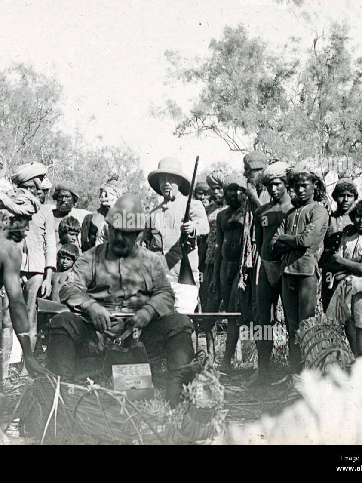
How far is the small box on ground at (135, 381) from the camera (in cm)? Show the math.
Edges: (111, 381), (152, 381)
True size ≈ 31.7 cm
Size in the image = 152 − 111 = 41 px
Focal length ≈ 680 px
Depth = focal length × true size ÷ size in the image = 680 × 31.7 ÷ 41 = 525.8 cm
